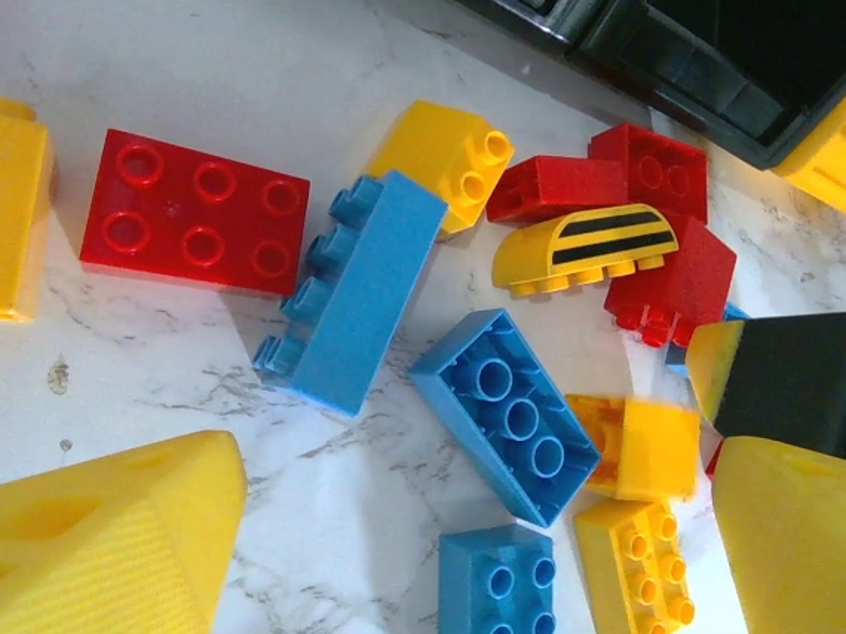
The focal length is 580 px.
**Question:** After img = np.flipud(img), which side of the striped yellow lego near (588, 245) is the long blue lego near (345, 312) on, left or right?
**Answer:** left

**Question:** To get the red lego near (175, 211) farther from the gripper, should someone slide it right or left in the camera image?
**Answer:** left

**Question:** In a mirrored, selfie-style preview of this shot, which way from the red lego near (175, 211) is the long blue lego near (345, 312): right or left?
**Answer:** left

